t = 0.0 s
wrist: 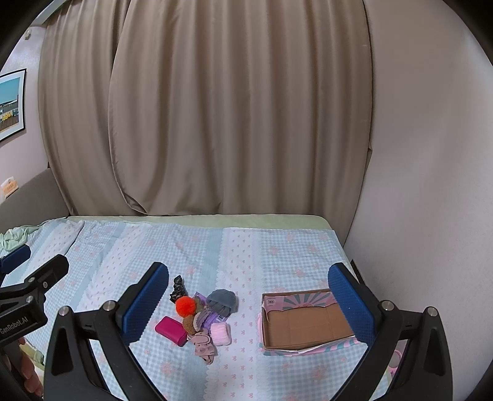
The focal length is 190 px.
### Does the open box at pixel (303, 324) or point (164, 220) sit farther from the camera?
Point (164, 220)

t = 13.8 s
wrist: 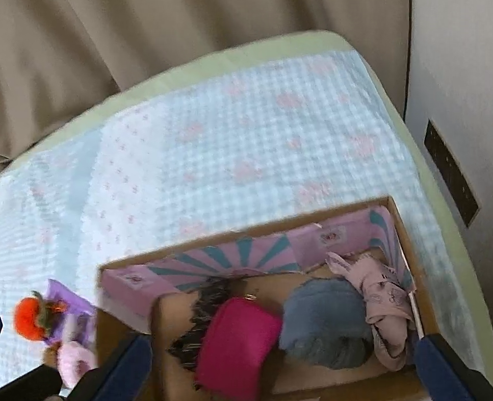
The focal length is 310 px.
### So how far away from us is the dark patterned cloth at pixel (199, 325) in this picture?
31.4 cm

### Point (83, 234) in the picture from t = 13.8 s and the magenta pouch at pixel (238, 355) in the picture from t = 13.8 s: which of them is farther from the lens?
Point (83, 234) in the picture from t = 13.8 s

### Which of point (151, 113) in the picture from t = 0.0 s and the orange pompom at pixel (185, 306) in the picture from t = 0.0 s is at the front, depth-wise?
The orange pompom at pixel (185, 306) in the picture from t = 0.0 s

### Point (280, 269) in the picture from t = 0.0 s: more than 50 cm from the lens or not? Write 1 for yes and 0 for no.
1

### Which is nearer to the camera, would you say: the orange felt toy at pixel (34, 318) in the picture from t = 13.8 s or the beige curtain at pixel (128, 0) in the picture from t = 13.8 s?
The orange felt toy

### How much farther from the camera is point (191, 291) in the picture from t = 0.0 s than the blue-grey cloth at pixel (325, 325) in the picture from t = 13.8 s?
36.3 cm

